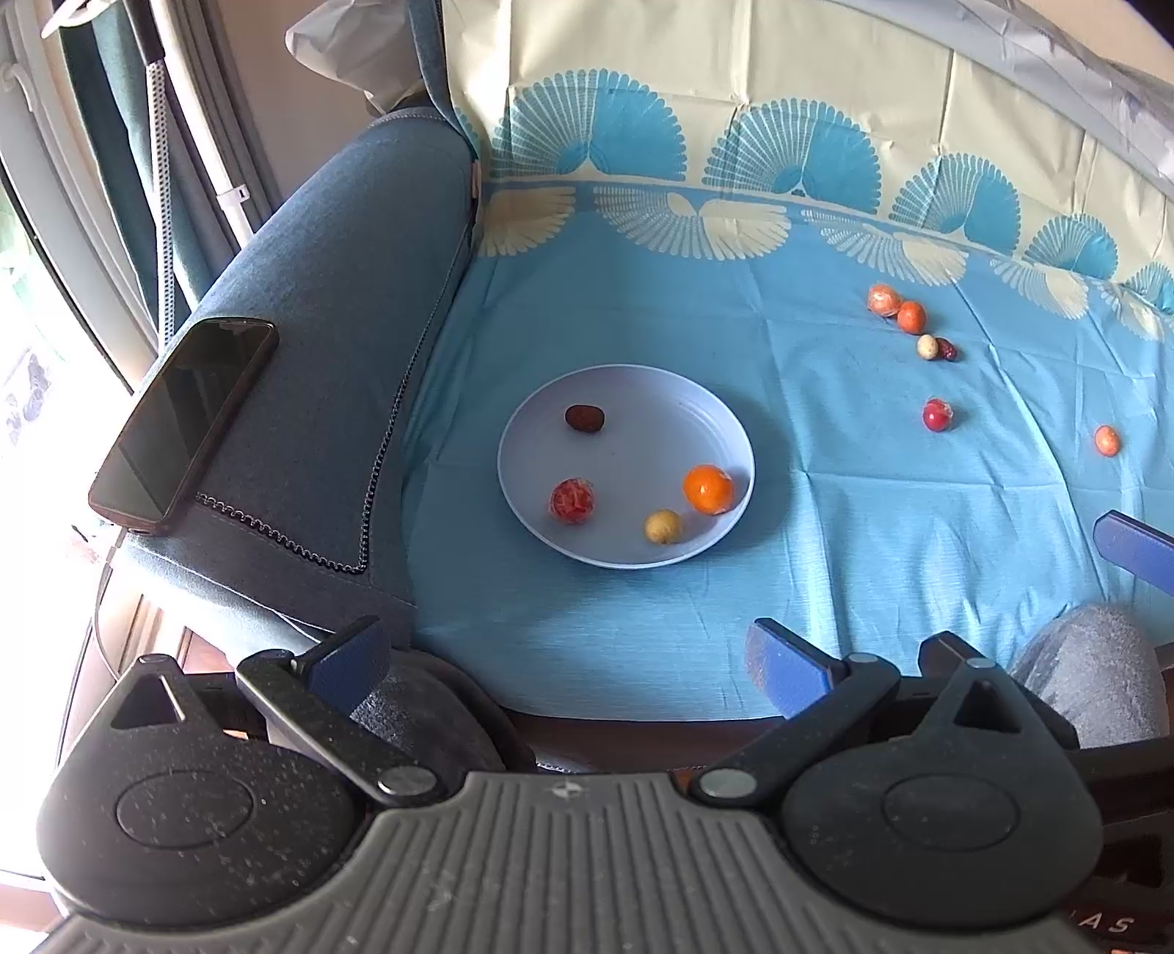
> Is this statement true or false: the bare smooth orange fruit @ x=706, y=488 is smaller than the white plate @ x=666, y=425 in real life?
true
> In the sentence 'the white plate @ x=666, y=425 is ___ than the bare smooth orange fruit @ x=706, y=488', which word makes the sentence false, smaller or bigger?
smaller
